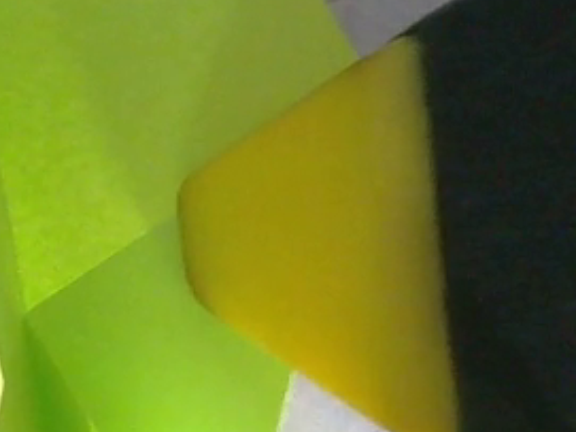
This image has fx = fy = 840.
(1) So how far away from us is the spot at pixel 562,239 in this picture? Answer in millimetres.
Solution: It's 67 mm away.
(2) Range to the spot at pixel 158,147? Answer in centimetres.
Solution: I'd say 10.5 cm.
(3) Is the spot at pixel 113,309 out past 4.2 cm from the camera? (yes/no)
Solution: Yes
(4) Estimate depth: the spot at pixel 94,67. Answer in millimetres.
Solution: Its depth is about 103 mm.
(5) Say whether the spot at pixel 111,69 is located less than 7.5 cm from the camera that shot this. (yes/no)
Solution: No
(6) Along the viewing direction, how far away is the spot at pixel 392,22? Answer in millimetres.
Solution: The spot at pixel 392,22 sits about 151 mm away.
